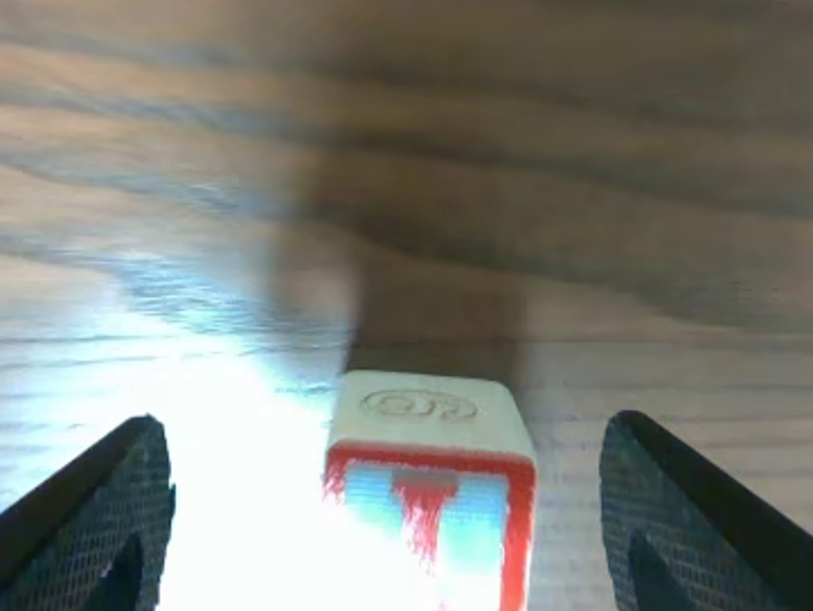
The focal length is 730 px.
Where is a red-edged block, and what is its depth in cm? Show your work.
Position in the image: (431, 485)
Edge pixels: (325, 492), (534, 492)
Span in the image = 534 - 325 = 209 px
True span ≈ 2.9 cm
Distance from the camera = focal length × true span / span in the image = 730 × 2.9 / 209 = 10.1 cm
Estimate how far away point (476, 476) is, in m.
0.10
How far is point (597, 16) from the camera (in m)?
0.12
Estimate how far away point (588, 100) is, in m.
0.12
